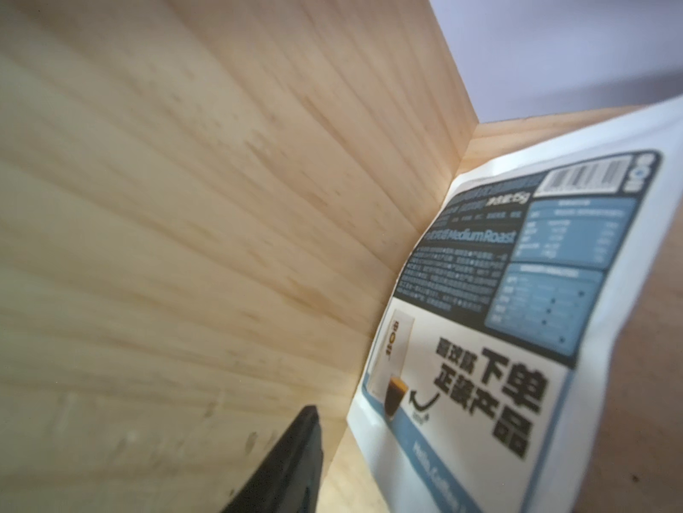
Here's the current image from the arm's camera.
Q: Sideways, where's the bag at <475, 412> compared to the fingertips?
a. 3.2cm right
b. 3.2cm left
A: a
